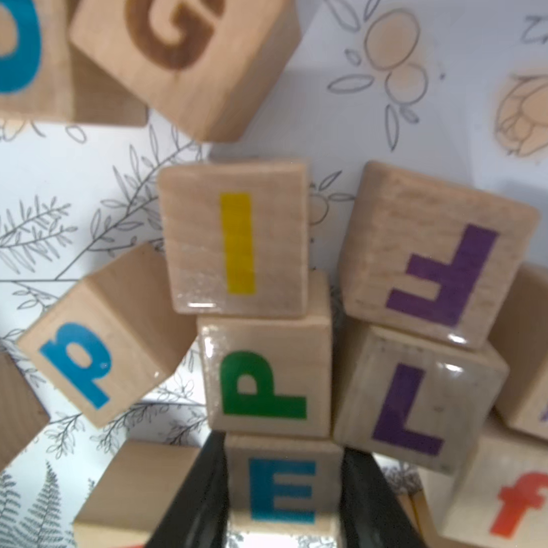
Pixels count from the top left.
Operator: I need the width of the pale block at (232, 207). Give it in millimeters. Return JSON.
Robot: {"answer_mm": 29}
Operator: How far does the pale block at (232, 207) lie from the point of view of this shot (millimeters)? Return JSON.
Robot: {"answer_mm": 64}
